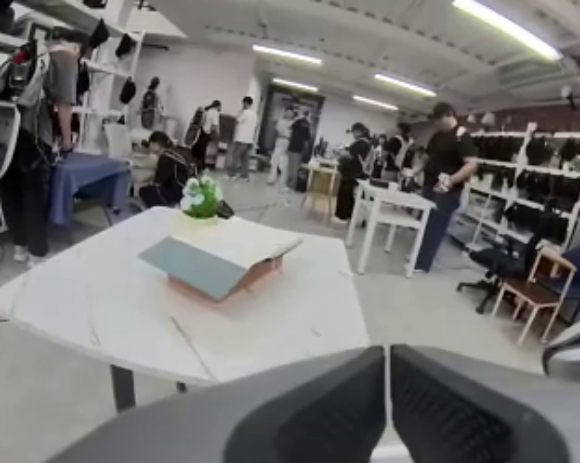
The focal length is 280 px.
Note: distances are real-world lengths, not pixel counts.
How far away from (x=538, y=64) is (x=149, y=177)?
4.682 m

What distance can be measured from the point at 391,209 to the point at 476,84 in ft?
10.430

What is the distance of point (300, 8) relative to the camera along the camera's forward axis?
3056mm

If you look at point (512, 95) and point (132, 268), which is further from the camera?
point (512, 95)

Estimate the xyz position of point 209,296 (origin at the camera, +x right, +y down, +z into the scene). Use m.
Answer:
(-0.163, 0.129, 0.575)

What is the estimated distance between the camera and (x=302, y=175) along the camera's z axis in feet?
17.273

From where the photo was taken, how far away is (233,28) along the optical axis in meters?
4.615

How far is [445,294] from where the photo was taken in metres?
2.280

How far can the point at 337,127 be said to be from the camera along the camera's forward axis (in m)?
5.019

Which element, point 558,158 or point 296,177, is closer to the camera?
point 558,158

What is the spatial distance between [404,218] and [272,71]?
4047mm

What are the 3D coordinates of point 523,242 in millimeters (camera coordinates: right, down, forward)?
(2574, 168, 2423)

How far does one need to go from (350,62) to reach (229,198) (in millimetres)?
3236

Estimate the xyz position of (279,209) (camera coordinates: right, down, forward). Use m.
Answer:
(-0.156, -0.328, 4.234)

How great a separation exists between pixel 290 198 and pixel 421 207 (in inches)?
119.13

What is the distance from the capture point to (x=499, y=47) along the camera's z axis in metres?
2.440

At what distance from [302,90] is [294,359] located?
5396 millimetres

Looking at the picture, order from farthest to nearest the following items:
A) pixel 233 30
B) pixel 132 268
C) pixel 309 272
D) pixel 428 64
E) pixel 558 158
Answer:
pixel 233 30, pixel 428 64, pixel 558 158, pixel 309 272, pixel 132 268

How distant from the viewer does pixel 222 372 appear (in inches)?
15.58

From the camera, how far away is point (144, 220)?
898mm

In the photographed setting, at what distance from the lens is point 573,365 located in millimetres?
121

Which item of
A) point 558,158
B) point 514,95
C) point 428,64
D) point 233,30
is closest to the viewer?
point 558,158
